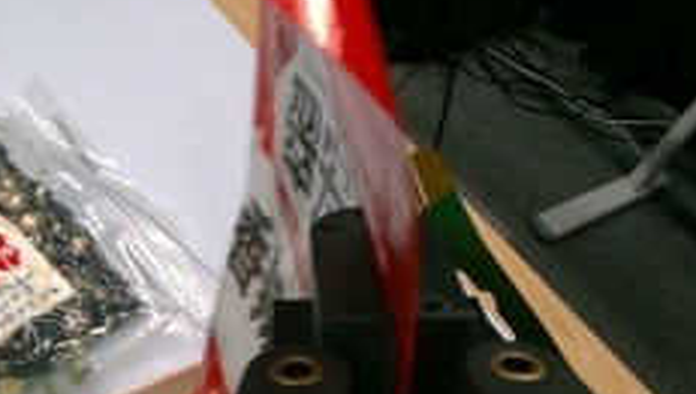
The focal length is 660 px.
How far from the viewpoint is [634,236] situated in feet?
5.312

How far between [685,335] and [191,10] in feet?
4.372

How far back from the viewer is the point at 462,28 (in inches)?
70.53

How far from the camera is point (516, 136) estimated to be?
5.793 feet

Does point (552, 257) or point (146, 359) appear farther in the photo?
point (552, 257)

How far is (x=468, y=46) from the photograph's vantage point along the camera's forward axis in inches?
76.59

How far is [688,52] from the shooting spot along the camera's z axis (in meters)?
1.899

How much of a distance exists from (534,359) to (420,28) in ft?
5.697

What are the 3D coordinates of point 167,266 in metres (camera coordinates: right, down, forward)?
(-0.093, 0.036, 0.330)

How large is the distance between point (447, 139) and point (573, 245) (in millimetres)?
393

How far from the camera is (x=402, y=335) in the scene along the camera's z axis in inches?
2.93

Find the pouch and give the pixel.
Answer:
(320, 139)

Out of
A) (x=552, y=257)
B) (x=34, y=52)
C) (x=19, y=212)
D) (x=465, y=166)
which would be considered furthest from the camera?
(x=465, y=166)

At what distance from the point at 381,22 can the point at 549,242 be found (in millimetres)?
726

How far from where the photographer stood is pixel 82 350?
0.287 meters

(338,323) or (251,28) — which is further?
(251,28)

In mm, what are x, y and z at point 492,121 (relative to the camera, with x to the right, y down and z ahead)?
(382, -199, 1774)

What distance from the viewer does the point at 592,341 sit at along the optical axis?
423mm
